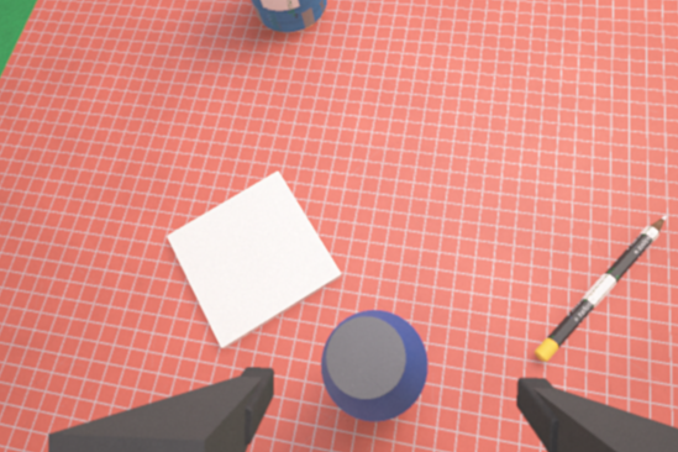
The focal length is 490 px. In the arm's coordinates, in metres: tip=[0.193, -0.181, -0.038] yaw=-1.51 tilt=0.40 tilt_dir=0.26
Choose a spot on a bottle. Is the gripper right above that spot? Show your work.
Bottle: at (374, 366)
Where the gripper would land: (397, 388)
Offset right in the image ~ -0.008 m
Offset up in the image ~ 0.007 m
Image right, in the arm's axes = (cos(yaw), sin(yaw)) = (cos(-1.51), sin(-1.51)) = (0.061, -0.998)
Image up, in the arm's axes = (-sin(yaw), cos(yaw)) = (0.998, 0.061)
Move = offset right * image right + offset up * image up = -0.008 * (0.061, -0.998) + 0.007 * (0.998, 0.061) = (0.006, 0.008) m
New position = tip + move = (0.193, -0.181) + (0.006, 0.008) = (0.199, -0.173) m
Length of the move = sqrt(0.006**2 + 0.008**2) = 0.010 m
Lined up (within 0.02 m)? 0.010 < 0.02, so yes
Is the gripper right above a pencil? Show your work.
Pencil: at (598, 292)
Where the gripper would land: (397, 388)
Offset right in the image ~ 0.132 m
Offset up in the image ~ 0.067 m
Image right, in the arm's axes = (cos(yaw), sin(yaw)) = (cos(-1.51), sin(-1.51)) = (0.061, -0.998)
Image up, in the arm's axes = (-sin(yaw), cos(yaw)) = (0.998, 0.061)
Move = offset right * image right + offset up * image up = 0.132 * (0.061, -0.998) + 0.067 * (0.998, 0.061) = (0.075, -0.128) m
New position = tip + move = (0.193, -0.181) + (0.075, -0.128) = (0.268, -0.309) m
Length of the move = sqrt(0.075**2 + (-0.128)**2) = 0.148 m
Lined up (within 0.02 m)? 0.148 >= 0.02, so no
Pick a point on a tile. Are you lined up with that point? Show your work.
Tile: at (252, 258)
Where the gripper would land: (397, 388)
Offset right in the image ~ -0.110 m
Offset up in the image ~ 0.089 m
Image right, in the arm's axes = (cos(yaw), sin(yaw)) = (cos(-1.51), sin(-1.51)) = (0.061, -0.998)
Image up, in the arm's axes = (-sin(yaw), cos(yaw)) = (0.998, 0.061)
Move = offset right * image right + offset up * image up = -0.110 * (0.061, -0.998) + 0.089 * (0.998, 0.061) = (0.082, 0.115) m
New position = tip + move = (0.193, -0.181) + (0.082, 0.115) = (0.275, -0.066) m
Length of the move = sqrt(0.082**2 + 0.115**2) = 0.141 m
Lined up (within 0.02 m)? 0.141 >= 0.02, so no
